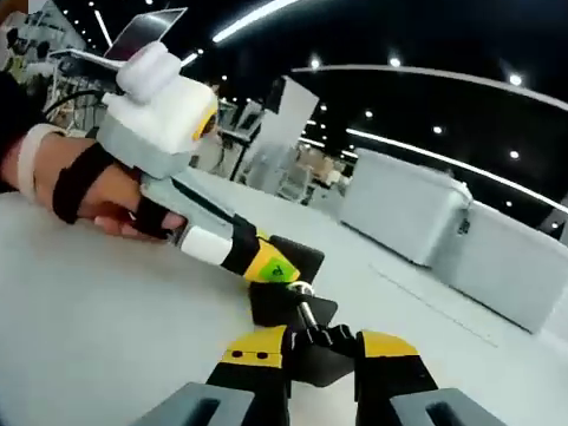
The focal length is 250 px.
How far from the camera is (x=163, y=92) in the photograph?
124 mm

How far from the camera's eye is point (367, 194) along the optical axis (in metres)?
0.82

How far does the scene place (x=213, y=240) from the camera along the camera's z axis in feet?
0.49

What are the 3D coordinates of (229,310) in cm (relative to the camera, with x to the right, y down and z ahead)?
(-3.9, 6.7, 16.0)

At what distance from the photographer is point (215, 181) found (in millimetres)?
598

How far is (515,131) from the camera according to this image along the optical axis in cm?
232.0

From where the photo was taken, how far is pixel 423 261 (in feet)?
2.15

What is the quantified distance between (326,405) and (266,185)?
12.321 feet

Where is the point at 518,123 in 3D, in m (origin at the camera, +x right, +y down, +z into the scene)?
(3.233, -1.296, 2.138)

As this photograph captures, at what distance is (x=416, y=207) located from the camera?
0.67m

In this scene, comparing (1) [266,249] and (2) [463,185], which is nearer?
(1) [266,249]

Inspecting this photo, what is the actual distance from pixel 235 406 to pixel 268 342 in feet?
0.13

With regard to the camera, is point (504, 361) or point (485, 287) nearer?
point (504, 361)

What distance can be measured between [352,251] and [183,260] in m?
0.39

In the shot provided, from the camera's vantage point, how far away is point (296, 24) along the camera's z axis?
2956 mm

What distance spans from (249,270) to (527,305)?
2.272 feet

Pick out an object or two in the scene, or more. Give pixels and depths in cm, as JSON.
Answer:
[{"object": "knob", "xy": [308, 314], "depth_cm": 13.7}]
